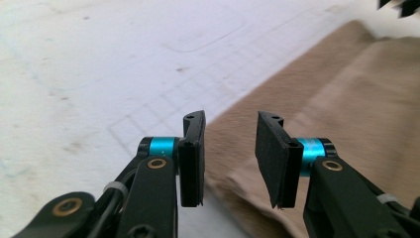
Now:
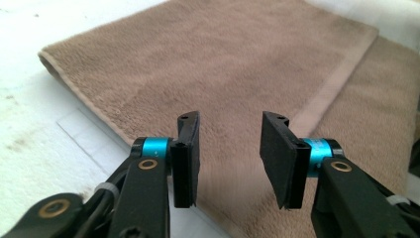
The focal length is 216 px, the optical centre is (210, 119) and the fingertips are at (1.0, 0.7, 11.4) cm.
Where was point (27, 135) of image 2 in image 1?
[82, 138]
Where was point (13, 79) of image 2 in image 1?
[67, 81]
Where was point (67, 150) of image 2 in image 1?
[119, 157]
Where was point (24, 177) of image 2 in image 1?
[80, 180]
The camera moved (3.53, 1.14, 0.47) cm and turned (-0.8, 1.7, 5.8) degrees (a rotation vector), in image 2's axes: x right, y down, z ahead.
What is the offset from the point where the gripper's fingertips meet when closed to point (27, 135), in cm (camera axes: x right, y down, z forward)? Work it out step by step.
Same point in image 1: (82, 138)
Lens distortion: small
Without the rotation = (82, 138) rotated by (0.8, -1.7, -5.8) degrees = (76, 149)
Shift in x = 76 - 27 = 49 px
Pixels from centre = 76 - 210 = -134 px
Depth = (focal length × move right - pixels from centre × move ahead) / shift = (216 × 3.53 - (-134) × 0.47) / 49 = (762.48 - (-62.98)) / 49 = 825.46 / 49 = 16.8 cm
Right of the camera ≈ -14.4 cm
Down from the camera ≈ 1.3 cm
From the fingertips = (right, down, depth) - fingertips = (-14.4, 1.3, 16.8) - (1.0, 0.7, 11.4) = (-15.4, 0.6, 5.4) cm
Between the fingers? no
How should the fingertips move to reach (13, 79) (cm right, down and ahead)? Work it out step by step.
Same point in image 1: (67, 81)
Lens distortion: small
Without the rotation = (67, 81) rotated by (0.8, -1.7, -5.8) degrees = (54, 92)
Shift in x = 54 - 13 = 41 px
Pixels from centre = 54 - 210 = -156 px
Depth = (focal length × move right - pixels from centre × move ahead) / shift = (216 × 3.53 - (-156) × 0.47) / 41 = (762.48 - (-73.32)) / 41 = 835.8 / 41 = 20.4 cm
Right of the camera ≈ -18.8 cm
Down from the camera ≈ -3.8 cm
From the fingertips = (right, down, depth) - fingertips = (-18.8, -3.8, 20.4) - (1.0, 0.7, 11.4) = (-19.8, -4.5, 9.0) cm
Between the fingers? no
